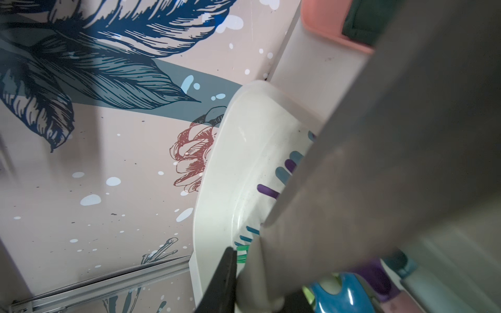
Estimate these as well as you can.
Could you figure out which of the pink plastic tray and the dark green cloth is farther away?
The pink plastic tray.
